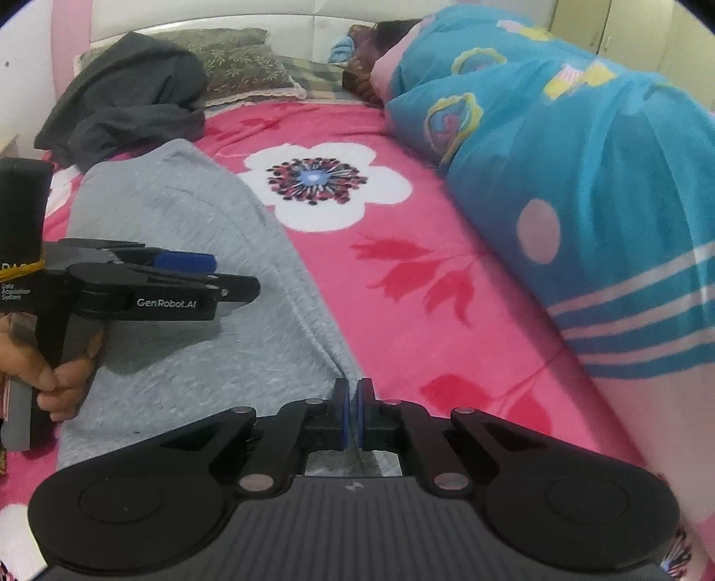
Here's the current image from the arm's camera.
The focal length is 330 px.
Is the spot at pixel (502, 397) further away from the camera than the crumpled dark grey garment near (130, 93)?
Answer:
nope
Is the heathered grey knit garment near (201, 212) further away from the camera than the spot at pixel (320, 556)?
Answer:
yep
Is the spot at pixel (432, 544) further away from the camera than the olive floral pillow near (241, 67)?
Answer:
nope
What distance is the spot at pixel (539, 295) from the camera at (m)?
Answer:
0.290
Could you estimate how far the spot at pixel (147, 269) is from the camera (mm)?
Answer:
167
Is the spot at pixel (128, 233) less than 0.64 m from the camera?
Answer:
yep
